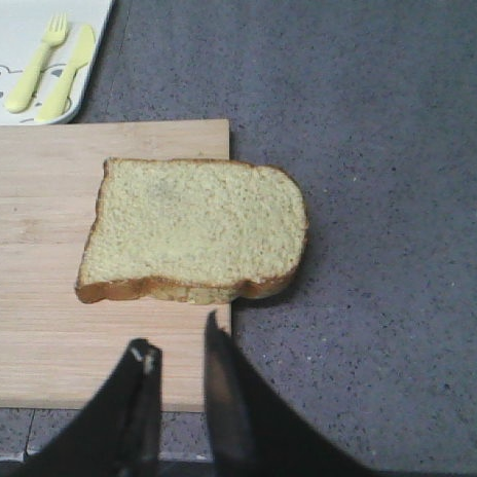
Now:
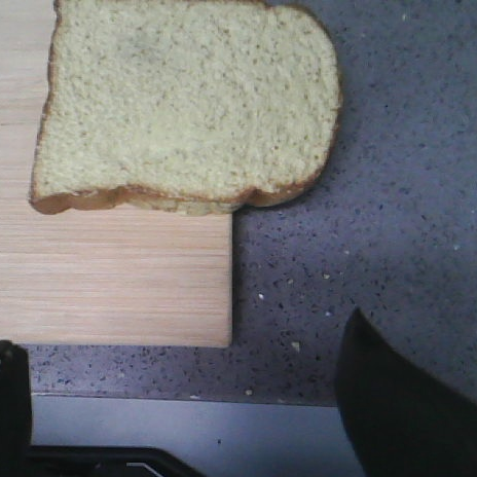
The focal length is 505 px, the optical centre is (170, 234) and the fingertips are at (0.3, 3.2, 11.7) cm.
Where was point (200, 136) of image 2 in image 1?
[205, 245]
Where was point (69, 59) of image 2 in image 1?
[111, 197]
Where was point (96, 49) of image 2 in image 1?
[131, 192]
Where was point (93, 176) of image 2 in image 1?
[124, 270]
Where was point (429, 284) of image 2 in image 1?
[393, 365]
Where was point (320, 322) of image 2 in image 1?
[306, 394]
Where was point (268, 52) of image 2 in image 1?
[253, 194]
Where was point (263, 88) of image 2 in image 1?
[250, 215]
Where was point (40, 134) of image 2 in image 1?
[87, 243]
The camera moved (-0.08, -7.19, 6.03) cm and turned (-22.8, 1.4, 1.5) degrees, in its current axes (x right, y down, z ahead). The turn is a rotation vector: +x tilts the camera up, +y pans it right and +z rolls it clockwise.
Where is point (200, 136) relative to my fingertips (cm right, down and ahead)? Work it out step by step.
In image 1: (205, 245)
Lens distortion: small
With the camera's turn undone = (205, 245) rotated by (22.8, -1.4, -1.5) degrees = (192, 34)
Shift in y = 34 − 136 = -102 px
Pixels from centre = 34 − 234 = -200 px
Depth = (focal length × move down − pixels from centre × move ahead) / shift = (505 × (-7.19) − (-200) × 6.03) / (-102) = (-3630.95 − (-1206)) / (-102) = -2424.95 / (-102) = 23.8 cm
Right of the camera = (x − centre x) × depth / focal length = (200 − 170) × 23.8 / 505 = 1.4 cm
Down from the camera = (y − centre y) × depth / focal length = (136 − 234) × 23.8 / 505 = -4.6 cm
From the fingertips = (right, down, depth) − fingertips = (1.4, -4.6, 23.8) − (0.3, 3.2, 11.7) = (1.1, -7.8, 12.1) cm
Between the fingers? no
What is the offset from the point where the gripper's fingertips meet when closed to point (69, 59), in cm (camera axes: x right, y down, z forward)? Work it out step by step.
In image 1: (111, 197)
Lens distortion: small
With the camera's turn undone = (111, 197) rotated by (22.8, -1.4, -1.5) degrees = (87, -22)
Shift in y = -22 − 59 = -81 px
Pixels from centre = -22 − 234 = -256 px
Depth = (focal length × move down − pixels from centre × move ahead) / shift = (505 × (-7.19) − (-256) × 6.03) / (-81) = (-3630.95 − (-1543.68)) / (-81) = -2087.27 / (-81) = 25.8 cm
Right of the camera = (x − centre x) × depth / focal length = (69 − 170) × 25.8 / 505 = -5.2 cm
Down from the camera = (y − centre y) × depth / focal length = (59 − 234) × 25.8 / 505 = -8.9 cm
From the fingertips = (right, down, depth) − fingertips = (-5.2, -8.9, 25.8) − (0.3, 3.2, 11.7) = (-5.5, -12.1, 14.1) cm
Between the fingers? no
